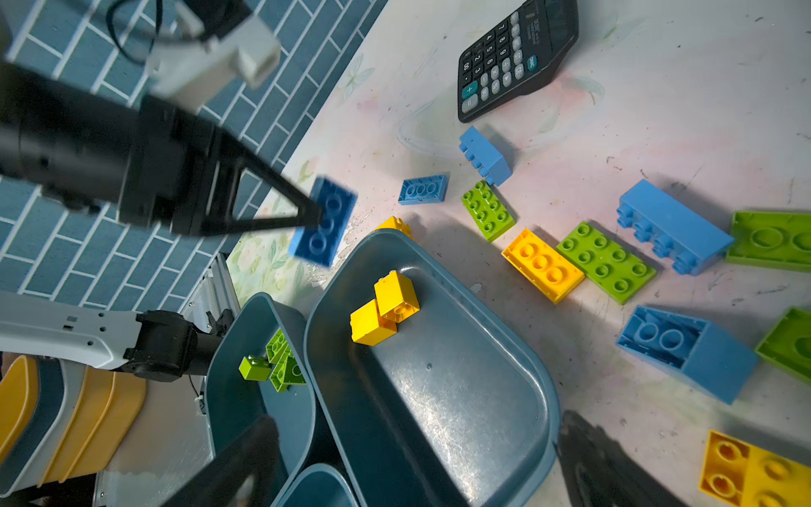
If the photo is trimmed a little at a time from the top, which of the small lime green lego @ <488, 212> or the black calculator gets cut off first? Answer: The black calculator.
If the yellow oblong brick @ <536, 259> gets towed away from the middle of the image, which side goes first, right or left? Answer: Right.
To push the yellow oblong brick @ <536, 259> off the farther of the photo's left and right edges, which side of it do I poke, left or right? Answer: Right.
